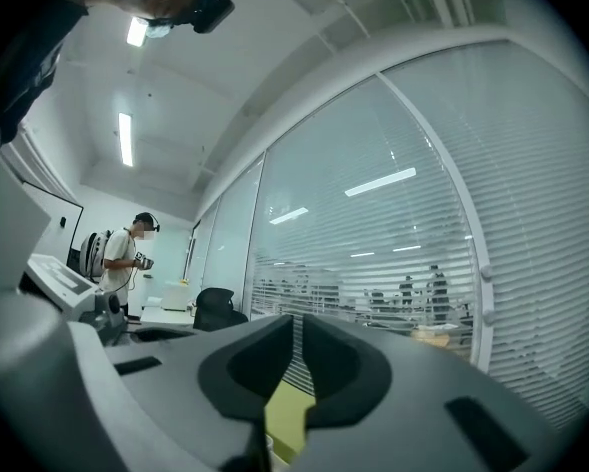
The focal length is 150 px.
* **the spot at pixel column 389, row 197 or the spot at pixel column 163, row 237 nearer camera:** The spot at pixel column 389, row 197.
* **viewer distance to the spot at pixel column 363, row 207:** 515 millimetres.
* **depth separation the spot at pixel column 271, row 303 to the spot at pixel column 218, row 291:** 167 millimetres.
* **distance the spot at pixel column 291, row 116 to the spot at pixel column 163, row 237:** 3417 millimetres.
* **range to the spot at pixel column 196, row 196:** 3467 millimetres.
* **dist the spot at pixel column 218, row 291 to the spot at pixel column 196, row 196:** 3554 millimetres.
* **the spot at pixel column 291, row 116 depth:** 1146 millimetres.
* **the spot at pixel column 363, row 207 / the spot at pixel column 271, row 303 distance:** 615 millimetres.
